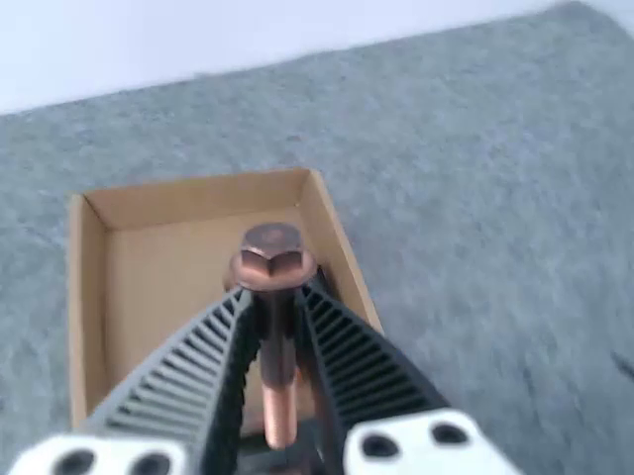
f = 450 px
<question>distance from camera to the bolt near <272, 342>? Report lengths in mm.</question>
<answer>~119 millimetres</answer>
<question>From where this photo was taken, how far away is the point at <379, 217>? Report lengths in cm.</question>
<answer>~30.8 centimetres</answer>
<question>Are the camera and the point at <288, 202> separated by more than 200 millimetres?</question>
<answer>yep</answer>
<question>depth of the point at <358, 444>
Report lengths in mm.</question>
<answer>~72 millimetres</answer>
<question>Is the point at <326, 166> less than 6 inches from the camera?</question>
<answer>nope</answer>
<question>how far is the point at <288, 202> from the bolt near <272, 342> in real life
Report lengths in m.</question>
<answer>~0.196 metres</answer>
